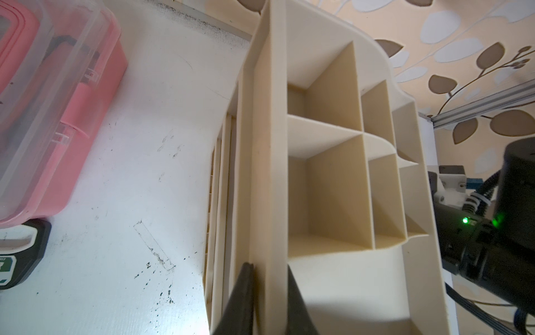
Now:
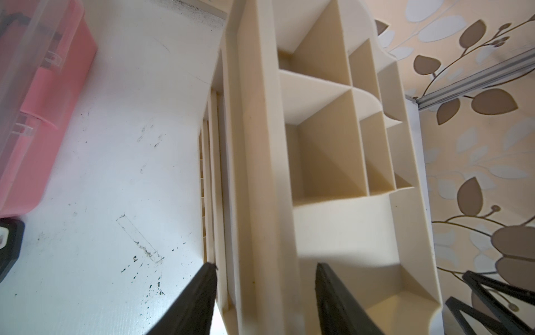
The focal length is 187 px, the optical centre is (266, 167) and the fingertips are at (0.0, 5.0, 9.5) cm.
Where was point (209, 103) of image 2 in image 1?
[224, 124]
